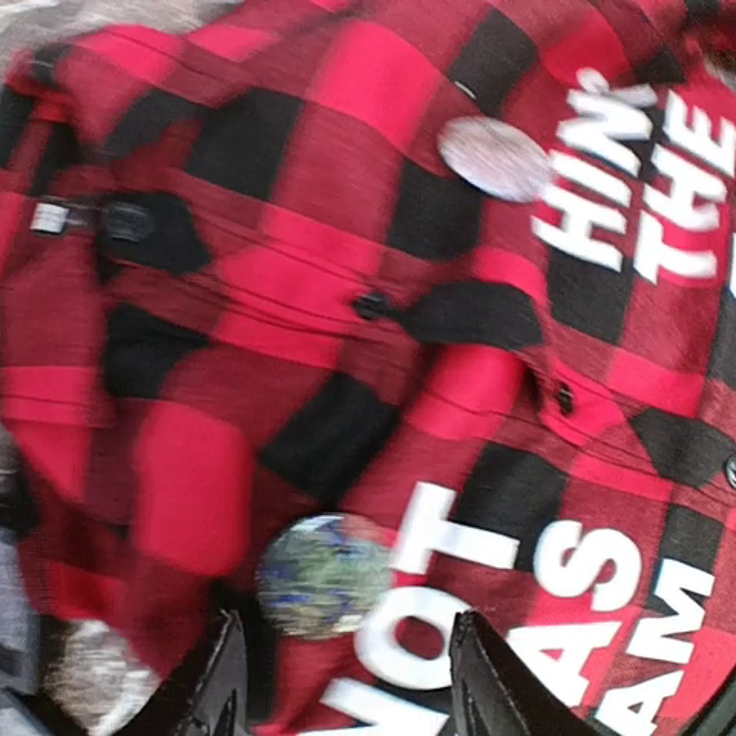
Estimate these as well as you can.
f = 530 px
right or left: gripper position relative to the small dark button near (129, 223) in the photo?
right
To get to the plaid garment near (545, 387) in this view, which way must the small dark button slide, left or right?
right
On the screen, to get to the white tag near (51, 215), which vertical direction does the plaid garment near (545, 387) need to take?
up
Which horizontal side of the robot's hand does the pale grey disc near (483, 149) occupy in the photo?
right
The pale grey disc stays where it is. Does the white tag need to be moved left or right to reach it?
right
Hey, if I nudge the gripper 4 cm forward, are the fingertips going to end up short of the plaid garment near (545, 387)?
yes
